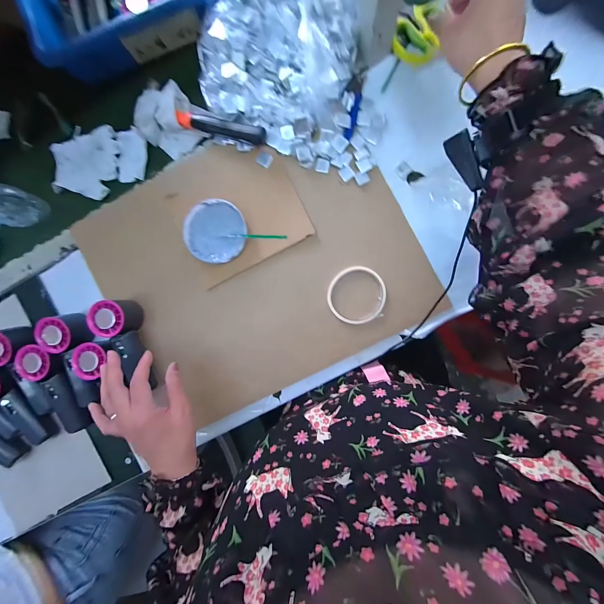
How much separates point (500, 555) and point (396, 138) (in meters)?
0.478

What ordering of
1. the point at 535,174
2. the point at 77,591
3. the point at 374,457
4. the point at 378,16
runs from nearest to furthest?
the point at 374,457, the point at 535,174, the point at 378,16, the point at 77,591

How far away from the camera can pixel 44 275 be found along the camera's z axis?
0.465 m

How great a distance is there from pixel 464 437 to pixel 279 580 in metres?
0.158

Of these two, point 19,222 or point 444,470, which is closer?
point 444,470

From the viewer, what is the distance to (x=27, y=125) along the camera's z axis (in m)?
0.472

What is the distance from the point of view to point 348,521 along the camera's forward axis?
6.81 inches

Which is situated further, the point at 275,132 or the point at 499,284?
the point at 275,132

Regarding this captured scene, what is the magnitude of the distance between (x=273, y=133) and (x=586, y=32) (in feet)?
1.611

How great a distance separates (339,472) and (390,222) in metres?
0.356

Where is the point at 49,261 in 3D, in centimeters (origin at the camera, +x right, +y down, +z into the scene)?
(-46.9, -7.5, 48.5)

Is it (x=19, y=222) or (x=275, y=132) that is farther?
(x=19, y=222)

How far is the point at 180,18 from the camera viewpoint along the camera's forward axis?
412 millimetres

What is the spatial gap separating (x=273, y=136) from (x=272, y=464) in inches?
17.73

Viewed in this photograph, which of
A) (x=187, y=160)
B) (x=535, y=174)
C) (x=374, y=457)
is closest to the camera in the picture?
(x=374, y=457)

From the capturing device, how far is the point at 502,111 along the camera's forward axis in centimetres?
25.8

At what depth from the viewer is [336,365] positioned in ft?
1.410

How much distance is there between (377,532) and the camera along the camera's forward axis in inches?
6.43

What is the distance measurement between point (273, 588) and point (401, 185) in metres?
0.473

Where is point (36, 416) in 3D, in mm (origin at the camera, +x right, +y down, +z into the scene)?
(-452, 194, 444)

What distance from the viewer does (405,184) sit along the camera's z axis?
41.2 cm

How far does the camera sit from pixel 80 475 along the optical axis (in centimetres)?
57.3

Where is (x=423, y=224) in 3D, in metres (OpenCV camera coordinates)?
(0.189, -0.121, 0.408)
